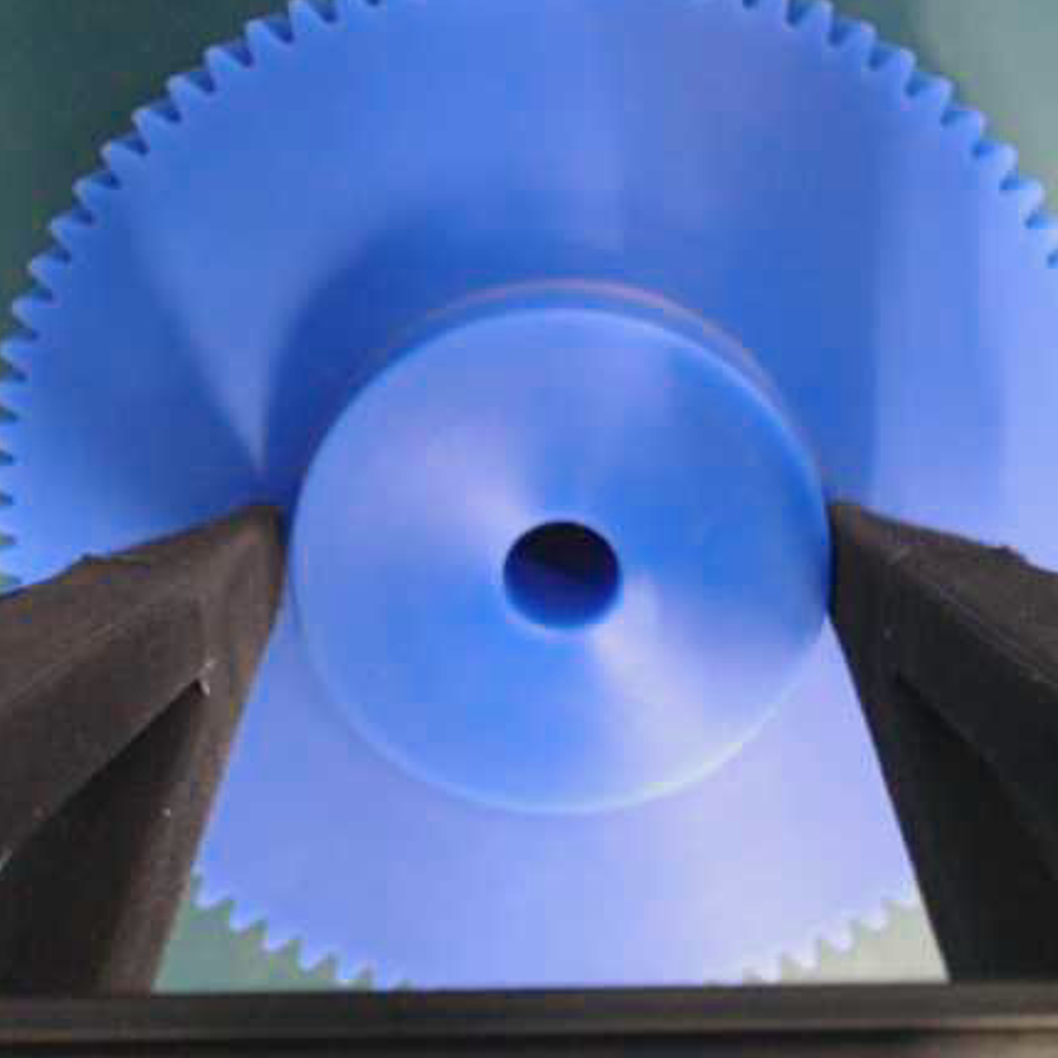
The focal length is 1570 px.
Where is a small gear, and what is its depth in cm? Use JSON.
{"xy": [551, 492], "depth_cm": 15.7}
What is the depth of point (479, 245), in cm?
15.8
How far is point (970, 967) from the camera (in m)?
0.125
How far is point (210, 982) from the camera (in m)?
0.203
